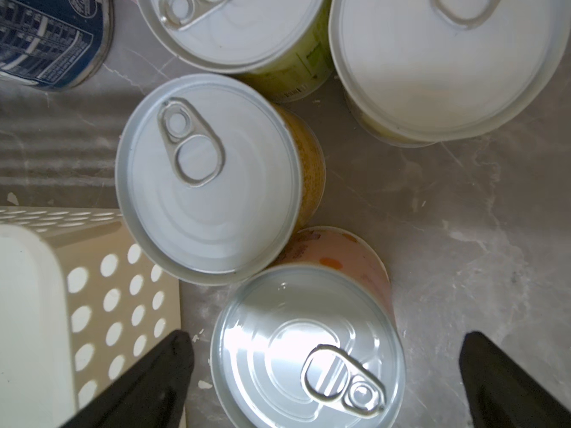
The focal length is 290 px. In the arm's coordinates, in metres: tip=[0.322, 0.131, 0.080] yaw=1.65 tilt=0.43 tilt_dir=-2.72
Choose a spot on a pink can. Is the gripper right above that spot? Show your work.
Pink can: pixel (308, 368)
Spot straight below the gripper: (327, 324)
Error right in the picture ~ -0.007 m
Error up in the picture ~ -0.016 m
Picture right, in the arm's axes = (cos(yaw), sin(yaw)) = (cos(1.65), sin(1.65)) = (-0.079, 0.997)
Picture up, in the arm's axes = (-sin(yaw), cos(yaw)) = (-0.997, -0.079)
Move = error right * picture right + error up * picture up = -0.007 * (-0.079, 0.997) + (-0.016) * (-0.997, -0.079) = (0.017, -0.006) m
Goal = tip + move = (0.322, 0.131) + (0.017, -0.006) = (0.339, 0.125) m
Distance to move = sqrt(0.017**2 + (-0.006)**2) = 0.018 m
Lined up (within 0.02 m)? 0.018 < 0.02, so yes
